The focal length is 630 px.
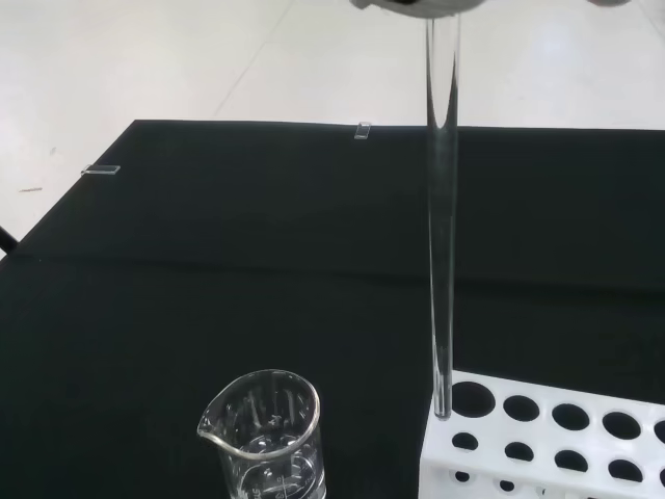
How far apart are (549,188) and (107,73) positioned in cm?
201.5

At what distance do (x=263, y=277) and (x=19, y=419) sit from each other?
0.809 ft

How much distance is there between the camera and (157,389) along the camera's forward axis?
532mm

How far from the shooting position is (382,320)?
0.58 meters

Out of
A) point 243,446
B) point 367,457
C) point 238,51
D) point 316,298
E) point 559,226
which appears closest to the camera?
point 243,446

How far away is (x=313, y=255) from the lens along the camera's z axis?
2.182 feet

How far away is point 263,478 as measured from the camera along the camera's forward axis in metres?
0.38

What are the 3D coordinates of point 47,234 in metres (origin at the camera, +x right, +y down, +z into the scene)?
(-0.326, -0.018, 0.725)

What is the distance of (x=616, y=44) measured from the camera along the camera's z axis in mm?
1894

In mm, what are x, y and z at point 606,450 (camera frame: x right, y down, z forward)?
(173, 128, 409)

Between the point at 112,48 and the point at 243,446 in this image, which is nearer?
the point at 243,446

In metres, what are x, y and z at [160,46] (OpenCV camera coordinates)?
(-0.681, -0.796, 2.490)

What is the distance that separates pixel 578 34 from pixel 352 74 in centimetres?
70.5

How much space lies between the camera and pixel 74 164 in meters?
2.07

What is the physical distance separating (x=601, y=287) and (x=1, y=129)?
7.029ft

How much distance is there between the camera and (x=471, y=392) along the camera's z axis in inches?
16.96

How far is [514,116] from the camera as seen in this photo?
1.60 meters

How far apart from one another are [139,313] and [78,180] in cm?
29.5

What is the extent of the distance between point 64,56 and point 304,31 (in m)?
0.94

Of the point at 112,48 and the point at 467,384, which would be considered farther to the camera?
the point at 112,48

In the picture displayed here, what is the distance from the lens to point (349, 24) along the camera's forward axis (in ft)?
7.88

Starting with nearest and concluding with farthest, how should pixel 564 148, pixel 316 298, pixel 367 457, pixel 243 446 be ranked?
pixel 243 446 → pixel 367 457 → pixel 316 298 → pixel 564 148

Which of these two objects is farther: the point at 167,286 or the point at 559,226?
the point at 559,226
